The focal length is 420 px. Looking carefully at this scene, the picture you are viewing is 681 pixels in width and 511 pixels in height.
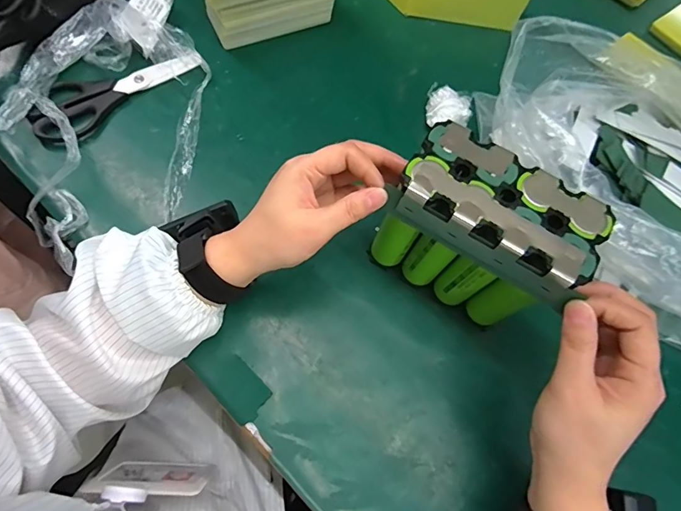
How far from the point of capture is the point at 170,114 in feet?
1.49

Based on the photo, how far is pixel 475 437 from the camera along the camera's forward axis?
0.37 metres

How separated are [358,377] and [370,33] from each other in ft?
1.40

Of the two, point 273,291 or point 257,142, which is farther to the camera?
point 257,142

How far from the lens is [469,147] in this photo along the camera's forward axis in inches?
11.81

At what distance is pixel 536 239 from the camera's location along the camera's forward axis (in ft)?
0.90

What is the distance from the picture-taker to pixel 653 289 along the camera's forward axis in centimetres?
38.1

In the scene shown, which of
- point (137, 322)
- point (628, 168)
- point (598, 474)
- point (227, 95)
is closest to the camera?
point (598, 474)

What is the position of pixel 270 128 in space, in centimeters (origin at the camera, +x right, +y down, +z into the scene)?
(-7.8, -14.2, 45.9)

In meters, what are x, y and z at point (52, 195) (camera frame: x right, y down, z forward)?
(-0.282, -0.059, 0.395)

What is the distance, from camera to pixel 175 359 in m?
0.34

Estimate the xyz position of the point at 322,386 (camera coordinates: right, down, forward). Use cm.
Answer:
(-1.7, 11.3, 36.3)

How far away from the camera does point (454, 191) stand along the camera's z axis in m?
0.29

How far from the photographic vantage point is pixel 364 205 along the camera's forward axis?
298 millimetres

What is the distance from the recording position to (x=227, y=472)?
0.42m

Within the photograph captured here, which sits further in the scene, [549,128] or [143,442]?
[143,442]

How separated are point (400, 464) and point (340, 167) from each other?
245 millimetres

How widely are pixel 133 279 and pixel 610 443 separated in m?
0.33

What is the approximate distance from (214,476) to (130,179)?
12.34 inches

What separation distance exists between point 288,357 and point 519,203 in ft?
0.73

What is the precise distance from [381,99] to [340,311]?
0.26 m

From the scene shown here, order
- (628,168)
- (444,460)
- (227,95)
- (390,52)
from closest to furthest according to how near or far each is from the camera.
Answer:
(444,460)
(628,168)
(227,95)
(390,52)

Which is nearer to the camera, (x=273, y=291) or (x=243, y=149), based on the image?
(x=273, y=291)
